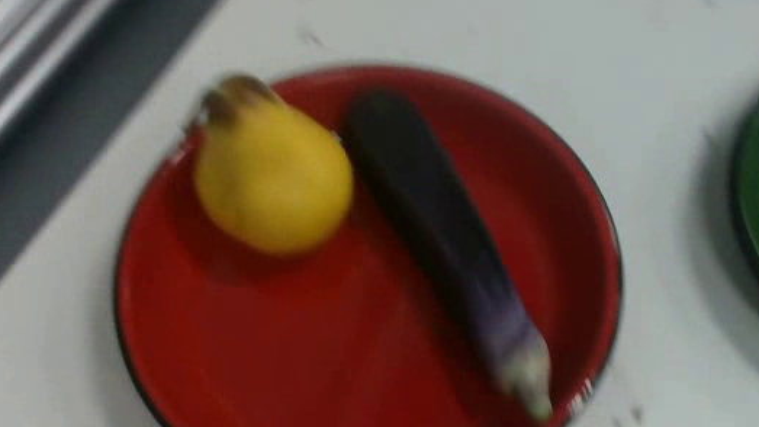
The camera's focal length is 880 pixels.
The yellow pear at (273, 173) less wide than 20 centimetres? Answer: yes
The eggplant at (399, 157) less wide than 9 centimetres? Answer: yes
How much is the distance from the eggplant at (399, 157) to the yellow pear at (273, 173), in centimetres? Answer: about 6.8 centimetres
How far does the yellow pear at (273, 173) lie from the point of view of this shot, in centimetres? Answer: about 41.2 centimetres
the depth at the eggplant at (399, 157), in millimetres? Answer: about 447 millimetres
